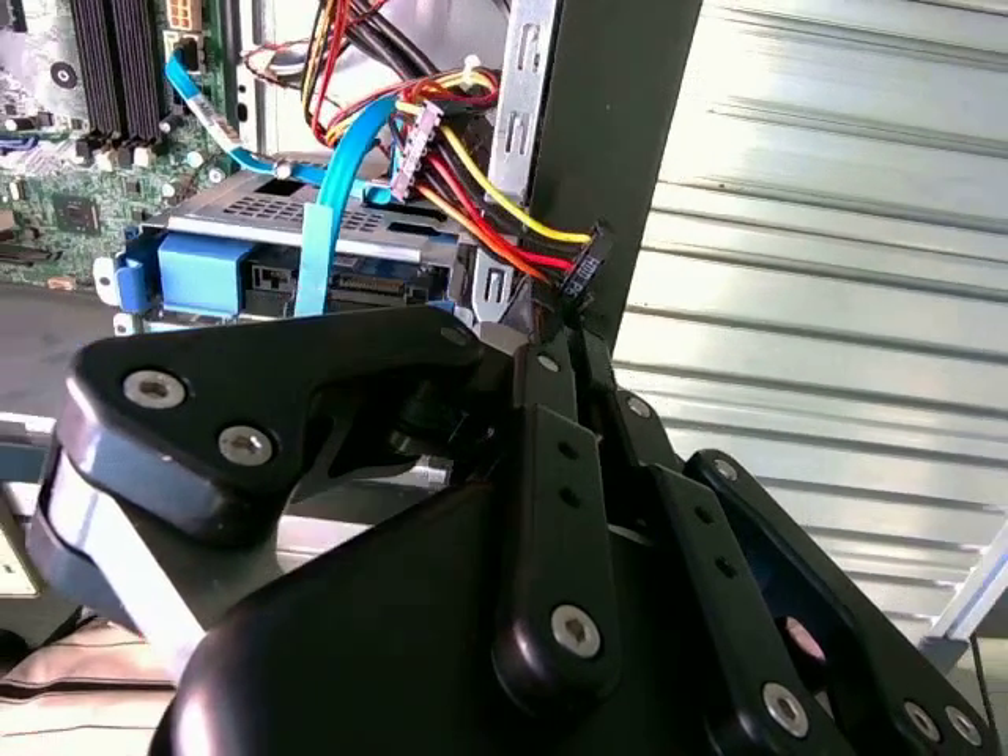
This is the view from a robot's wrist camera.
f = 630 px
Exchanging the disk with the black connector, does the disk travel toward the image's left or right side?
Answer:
Right.
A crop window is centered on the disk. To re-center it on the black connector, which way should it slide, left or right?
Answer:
Right.
